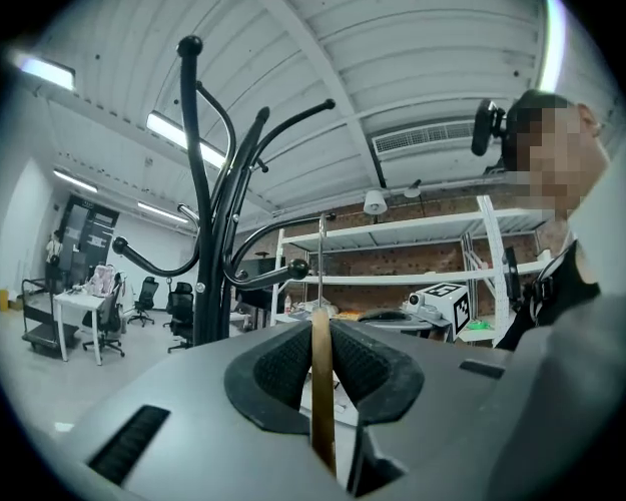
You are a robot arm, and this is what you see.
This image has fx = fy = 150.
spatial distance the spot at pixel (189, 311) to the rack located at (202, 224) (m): 3.11
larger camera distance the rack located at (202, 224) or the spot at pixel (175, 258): spot at pixel (175, 258)
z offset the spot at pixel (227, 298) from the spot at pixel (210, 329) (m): 0.03
